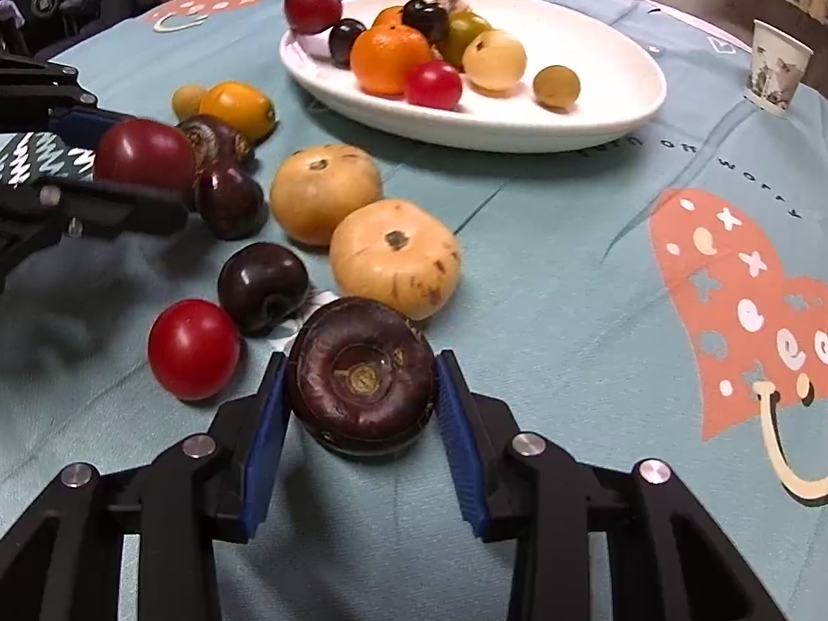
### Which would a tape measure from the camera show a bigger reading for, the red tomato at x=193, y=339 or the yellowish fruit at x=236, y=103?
The yellowish fruit

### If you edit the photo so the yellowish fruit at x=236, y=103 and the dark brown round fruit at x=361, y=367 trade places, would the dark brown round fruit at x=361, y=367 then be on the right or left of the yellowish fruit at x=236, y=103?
Left

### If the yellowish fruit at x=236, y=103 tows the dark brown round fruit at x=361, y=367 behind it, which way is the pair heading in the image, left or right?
Left

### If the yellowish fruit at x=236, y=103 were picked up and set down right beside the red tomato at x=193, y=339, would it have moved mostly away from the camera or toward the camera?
Toward the camera

